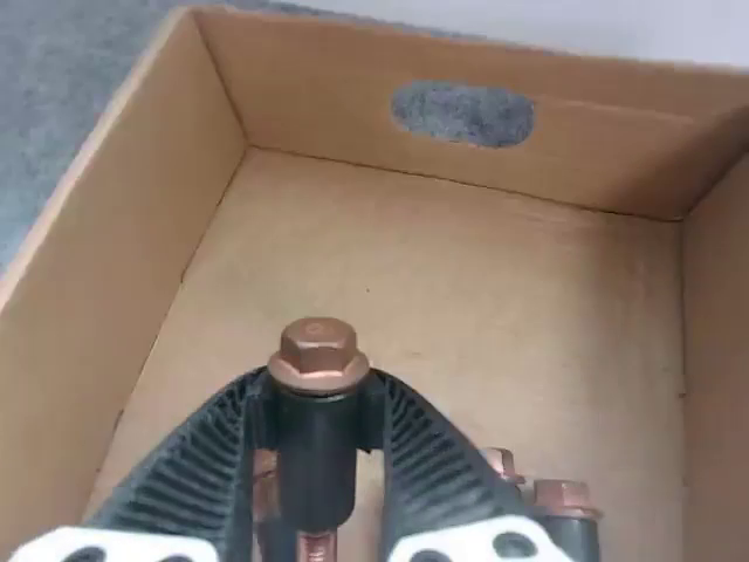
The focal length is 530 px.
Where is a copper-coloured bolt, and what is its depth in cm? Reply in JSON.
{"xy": [563, 498], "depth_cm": 15.8}
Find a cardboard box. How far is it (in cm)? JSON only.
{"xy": [550, 283], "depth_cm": 21.7}
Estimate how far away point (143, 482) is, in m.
0.085
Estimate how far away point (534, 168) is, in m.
0.224
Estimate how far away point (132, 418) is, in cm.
20.8
